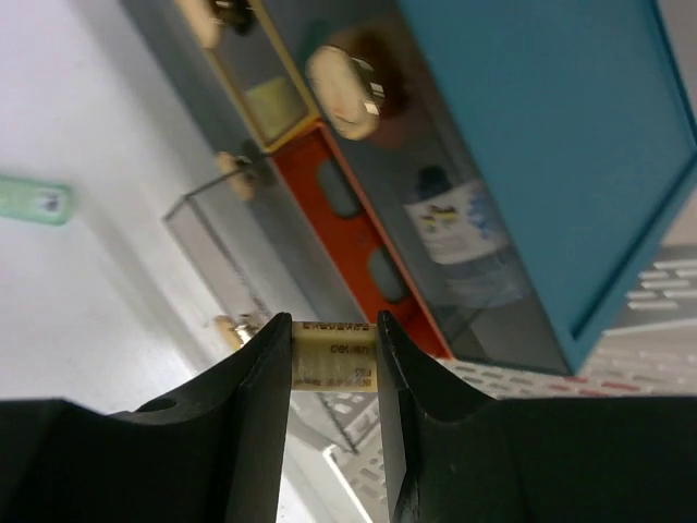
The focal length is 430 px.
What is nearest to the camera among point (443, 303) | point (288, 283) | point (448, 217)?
point (448, 217)

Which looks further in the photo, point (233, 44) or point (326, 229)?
point (326, 229)

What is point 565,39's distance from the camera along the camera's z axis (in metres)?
0.219

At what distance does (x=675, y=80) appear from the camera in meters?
0.289

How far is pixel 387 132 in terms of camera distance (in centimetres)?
20.1

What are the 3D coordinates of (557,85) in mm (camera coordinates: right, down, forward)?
(102, -89, 212)

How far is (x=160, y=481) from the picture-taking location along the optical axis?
0.153ft

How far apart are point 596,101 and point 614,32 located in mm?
54

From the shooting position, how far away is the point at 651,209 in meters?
0.259

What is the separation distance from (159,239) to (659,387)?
38.0 centimetres

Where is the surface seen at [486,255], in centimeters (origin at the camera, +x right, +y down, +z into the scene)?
(6.3, -0.4, 20.1)

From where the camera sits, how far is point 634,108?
0.255 metres

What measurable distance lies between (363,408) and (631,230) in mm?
205

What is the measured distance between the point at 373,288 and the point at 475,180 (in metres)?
0.154

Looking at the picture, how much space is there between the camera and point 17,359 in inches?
10.71

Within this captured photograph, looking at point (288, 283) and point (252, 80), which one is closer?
point (252, 80)

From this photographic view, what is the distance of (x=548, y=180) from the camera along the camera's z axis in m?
0.200
